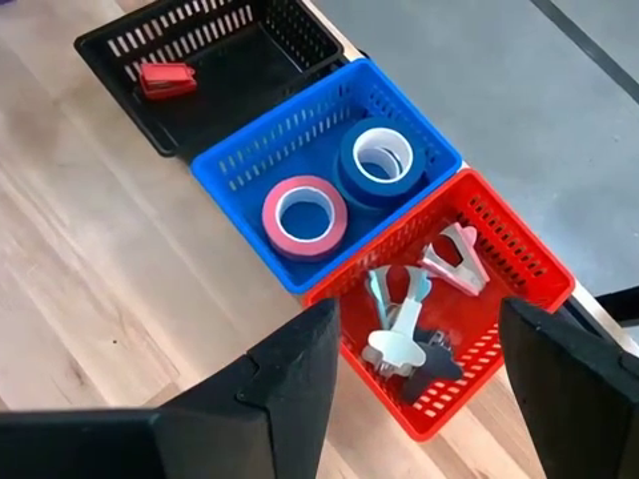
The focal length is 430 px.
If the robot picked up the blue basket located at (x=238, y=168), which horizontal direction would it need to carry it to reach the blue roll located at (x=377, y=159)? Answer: right
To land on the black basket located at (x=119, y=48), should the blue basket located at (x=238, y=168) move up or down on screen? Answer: up
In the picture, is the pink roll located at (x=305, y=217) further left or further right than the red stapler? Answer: right
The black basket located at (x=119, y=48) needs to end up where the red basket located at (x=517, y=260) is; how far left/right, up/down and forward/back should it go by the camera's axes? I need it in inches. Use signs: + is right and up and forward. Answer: 11.5, -6.1, 0.3
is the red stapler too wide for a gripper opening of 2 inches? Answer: No
